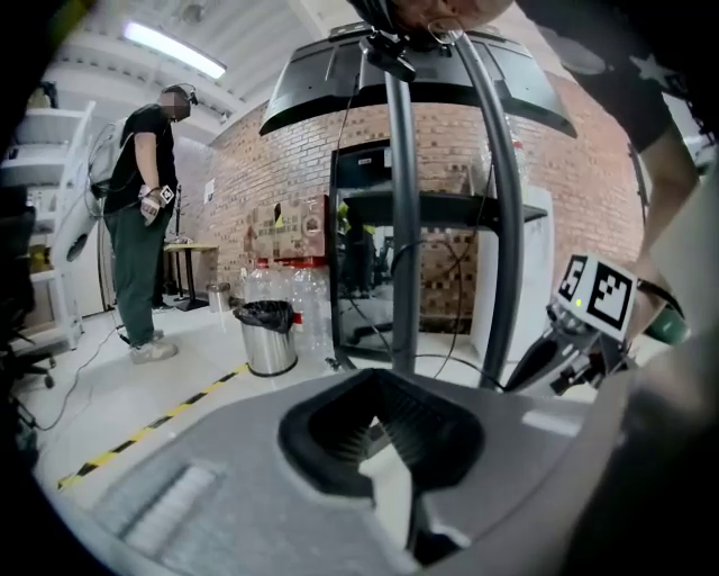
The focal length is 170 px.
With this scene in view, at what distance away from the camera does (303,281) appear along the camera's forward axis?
753 millimetres

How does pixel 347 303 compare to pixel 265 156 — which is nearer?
pixel 347 303

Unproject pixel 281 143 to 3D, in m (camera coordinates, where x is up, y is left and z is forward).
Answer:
(1.268, 0.739, 1.143)

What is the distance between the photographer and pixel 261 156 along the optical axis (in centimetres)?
122.6

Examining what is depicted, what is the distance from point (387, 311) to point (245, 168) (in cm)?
195.0

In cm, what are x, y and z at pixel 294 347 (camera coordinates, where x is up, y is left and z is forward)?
(-27.8, 32.2, 72.3)

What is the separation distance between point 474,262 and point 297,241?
0.961 m

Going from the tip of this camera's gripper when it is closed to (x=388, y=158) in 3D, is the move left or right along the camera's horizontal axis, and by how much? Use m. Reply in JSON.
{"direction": "right", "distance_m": 0.086}

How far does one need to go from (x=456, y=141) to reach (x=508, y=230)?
3.340ft

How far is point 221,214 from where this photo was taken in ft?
4.911

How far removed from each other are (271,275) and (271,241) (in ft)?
0.578

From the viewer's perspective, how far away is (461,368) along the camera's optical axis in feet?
2.093

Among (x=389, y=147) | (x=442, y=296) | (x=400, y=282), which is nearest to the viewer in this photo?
(x=400, y=282)

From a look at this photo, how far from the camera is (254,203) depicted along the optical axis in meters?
1.312

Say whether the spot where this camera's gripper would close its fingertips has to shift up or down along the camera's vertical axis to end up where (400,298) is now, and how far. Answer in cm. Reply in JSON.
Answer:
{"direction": "up", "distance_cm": 3.3}

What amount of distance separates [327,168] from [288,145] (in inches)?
20.95

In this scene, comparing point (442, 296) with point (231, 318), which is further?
point (231, 318)

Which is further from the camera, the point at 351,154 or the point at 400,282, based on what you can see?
the point at 351,154

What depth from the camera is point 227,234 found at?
1494mm

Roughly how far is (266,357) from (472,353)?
92.9cm

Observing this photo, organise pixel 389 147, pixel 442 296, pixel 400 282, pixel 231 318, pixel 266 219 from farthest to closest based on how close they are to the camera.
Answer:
1. pixel 231 318
2. pixel 442 296
3. pixel 266 219
4. pixel 389 147
5. pixel 400 282

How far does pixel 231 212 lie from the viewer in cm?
143.2

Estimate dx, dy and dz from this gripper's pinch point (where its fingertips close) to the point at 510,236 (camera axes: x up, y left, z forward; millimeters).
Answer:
(147, -263, 142)

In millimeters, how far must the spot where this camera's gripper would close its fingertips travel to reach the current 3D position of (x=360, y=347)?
702

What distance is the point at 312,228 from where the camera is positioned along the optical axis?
716 millimetres

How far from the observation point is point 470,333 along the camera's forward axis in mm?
916

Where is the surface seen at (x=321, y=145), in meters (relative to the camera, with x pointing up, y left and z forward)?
(1.065, 0.326, 1.041)
